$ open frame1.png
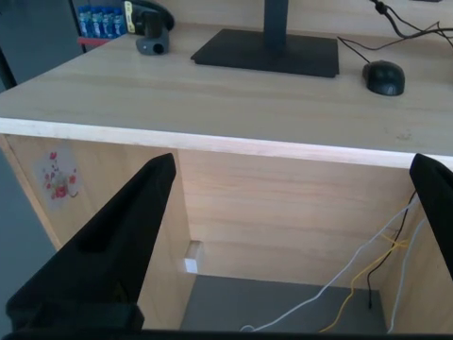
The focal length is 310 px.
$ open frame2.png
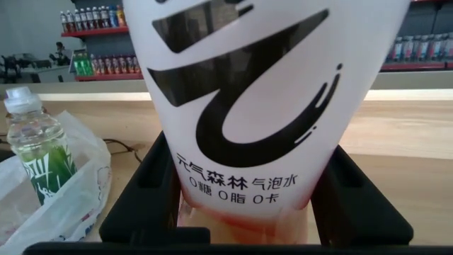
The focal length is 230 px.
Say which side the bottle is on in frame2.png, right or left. left
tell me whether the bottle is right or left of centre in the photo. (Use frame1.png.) left
